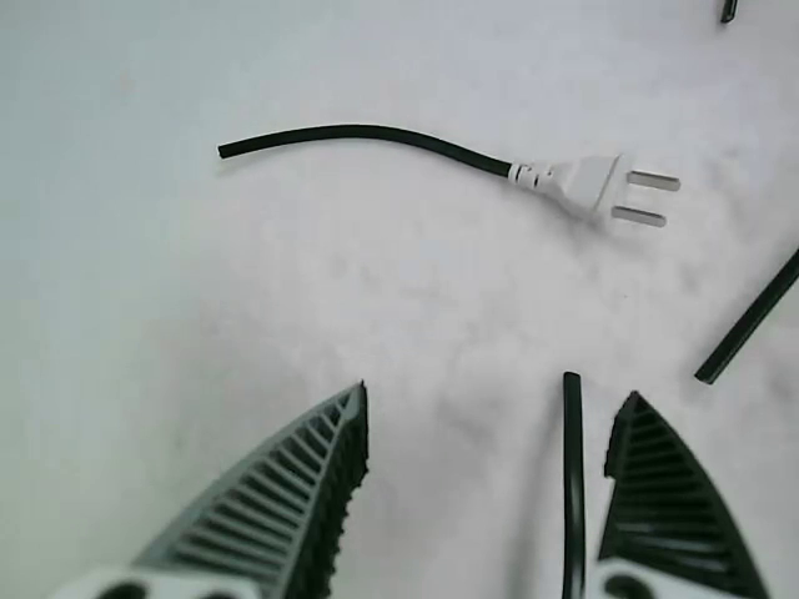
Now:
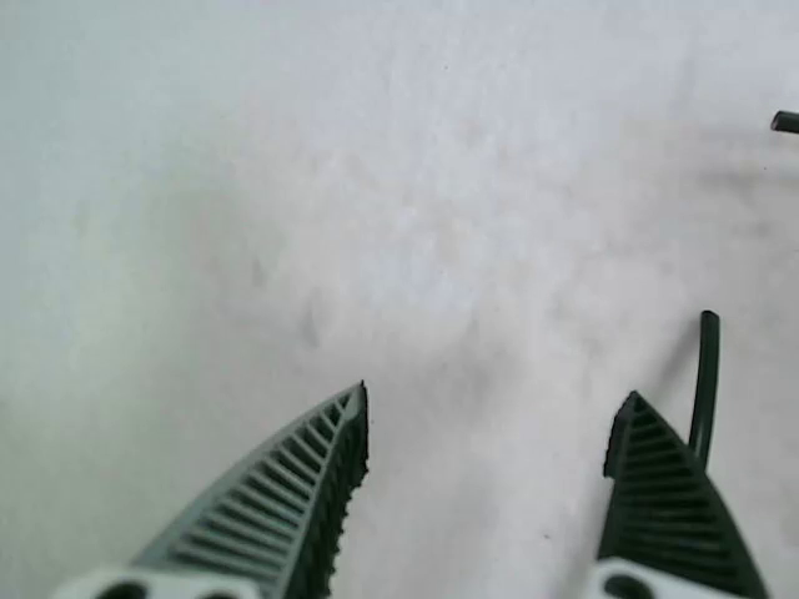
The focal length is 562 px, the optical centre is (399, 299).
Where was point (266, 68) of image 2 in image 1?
[159, 254]
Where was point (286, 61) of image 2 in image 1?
[175, 244]
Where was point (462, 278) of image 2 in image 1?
hidden
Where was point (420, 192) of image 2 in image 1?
[304, 330]
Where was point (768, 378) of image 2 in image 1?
hidden
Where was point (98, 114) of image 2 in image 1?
[23, 329]
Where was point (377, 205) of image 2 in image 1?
[270, 350]
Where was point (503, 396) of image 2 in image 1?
[408, 502]
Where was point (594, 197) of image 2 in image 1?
[449, 298]
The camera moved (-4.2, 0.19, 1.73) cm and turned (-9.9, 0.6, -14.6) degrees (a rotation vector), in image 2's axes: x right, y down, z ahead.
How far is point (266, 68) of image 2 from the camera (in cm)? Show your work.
In image 1: (159, 254)
Lens distortion: small
Corrected for the turn = (159, 254) rotated by (9.9, -0.6, 14.6) degrees = (175, 91)
Disparity in x = 175 - 266 = -91 px
Pixels from centre = 175 - 399 = -224 px
Depth = (focal length * move right - pixels from centre * move ahead) / disparity = (562 * (-4.2) - (-224) * 1.73) / (-91) = (-2360.4 - (-387.52)) / (-91) = -1972.88 / (-91) = 21.7 cm
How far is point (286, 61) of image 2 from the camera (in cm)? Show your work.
In image 1: (175, 244)
Lens distortion: small
Corrected for the turn = (175, 244) rotated by (9.9, -0.6, 14.6) degrees = (193, 85)
Disparity in x = 193 - 286 = -93 px
Pixels from centre = 193 - 399 = -206 px
Depth = (focal length * move right - pixels from centre * move ahead) / disparity = (562 * (-4.2) - (-206) * 1.73) / (-93) = (-2360.4 - (-356.38)) / (-93) = -2004.02 / (-93) = 21.5 cm
